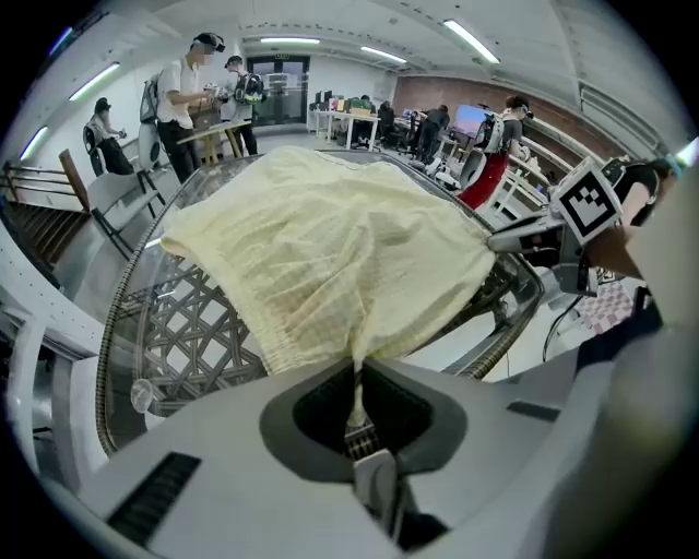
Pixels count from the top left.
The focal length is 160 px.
Question: does point (455, 187) sit closer to the lens than point (287, 353) does
Yes or no?
Answer: No.

Question: Estimate the camera's range to point (229, 241). Use cm.
Answer: 14.8 centimetres.

Question: Estimate the true distance between point (477, 357) and point (316, 139). Use cm.
Answer: 516.0 centimetres.

